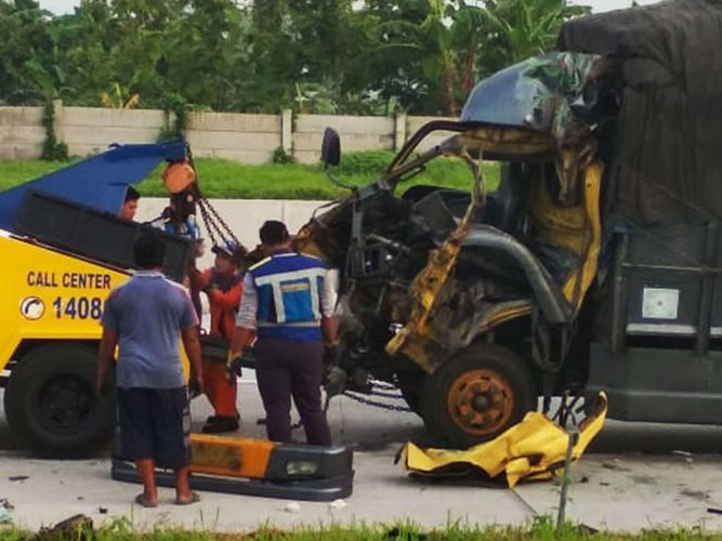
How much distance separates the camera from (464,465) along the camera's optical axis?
11547 mm

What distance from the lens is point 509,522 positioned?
10.2 metres

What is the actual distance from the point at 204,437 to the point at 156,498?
0.82 m

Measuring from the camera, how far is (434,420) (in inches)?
503

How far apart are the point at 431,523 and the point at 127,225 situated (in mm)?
3492

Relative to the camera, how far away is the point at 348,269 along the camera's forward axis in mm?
12941

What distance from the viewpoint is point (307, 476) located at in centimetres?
1097

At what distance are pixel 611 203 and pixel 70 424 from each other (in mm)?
3693

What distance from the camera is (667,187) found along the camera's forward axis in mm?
12477

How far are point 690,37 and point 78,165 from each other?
4174mm

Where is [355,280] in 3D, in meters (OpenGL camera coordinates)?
(-0.04, -0.07, -12.86)

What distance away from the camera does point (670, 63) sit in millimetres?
12373

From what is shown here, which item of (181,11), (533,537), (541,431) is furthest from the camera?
(181,11)

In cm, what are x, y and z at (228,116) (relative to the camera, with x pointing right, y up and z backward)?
(-271, 316, -4059)

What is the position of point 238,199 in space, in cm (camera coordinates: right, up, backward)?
(-219, 127, -3539)

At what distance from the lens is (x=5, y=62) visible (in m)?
52.6

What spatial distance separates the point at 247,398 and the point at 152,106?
1210 inches

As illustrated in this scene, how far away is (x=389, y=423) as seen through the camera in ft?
49.1

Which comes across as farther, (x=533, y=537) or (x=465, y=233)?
(x=465, y=233)

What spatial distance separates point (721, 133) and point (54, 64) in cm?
4173

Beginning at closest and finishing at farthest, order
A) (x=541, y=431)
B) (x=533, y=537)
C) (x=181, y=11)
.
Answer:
1. (x=533, y=537)
2. (x=541, y=431)
3. (x=181, y=11)

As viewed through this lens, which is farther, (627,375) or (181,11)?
(181,11)

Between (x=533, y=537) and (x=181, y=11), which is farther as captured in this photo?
(x=181, y=11)
